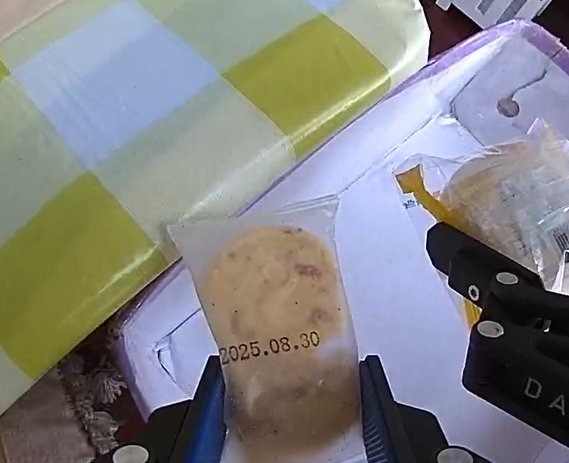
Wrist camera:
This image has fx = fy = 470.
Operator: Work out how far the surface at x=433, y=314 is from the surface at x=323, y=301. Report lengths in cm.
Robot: About 19.0 cm.
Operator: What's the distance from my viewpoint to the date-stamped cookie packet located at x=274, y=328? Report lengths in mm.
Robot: About 118 mm.
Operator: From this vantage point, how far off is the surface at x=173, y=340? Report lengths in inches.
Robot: About 10.1 in.
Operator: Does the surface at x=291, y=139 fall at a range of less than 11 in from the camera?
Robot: Yes.
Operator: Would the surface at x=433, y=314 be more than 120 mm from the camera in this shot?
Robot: Yes.
